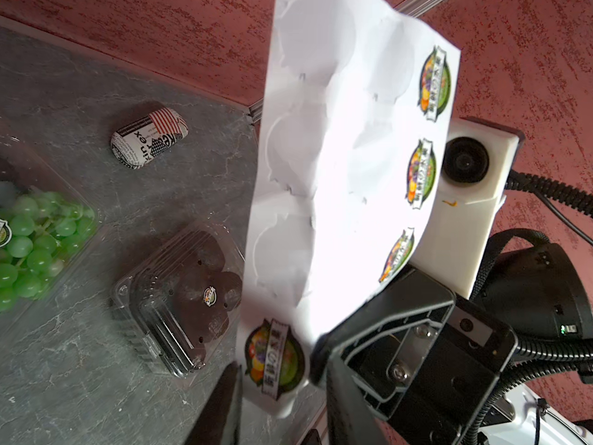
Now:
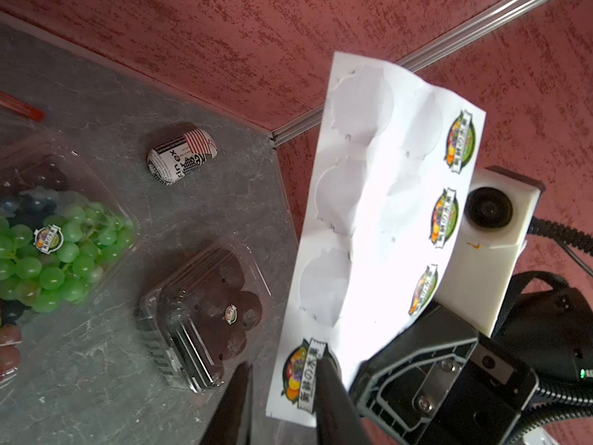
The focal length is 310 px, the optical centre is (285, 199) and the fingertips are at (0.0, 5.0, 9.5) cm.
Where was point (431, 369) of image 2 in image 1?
[405, 337]
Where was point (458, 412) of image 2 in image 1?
[435, 378]
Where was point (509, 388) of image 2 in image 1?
[487, 350]
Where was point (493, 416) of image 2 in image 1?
[471, 380]
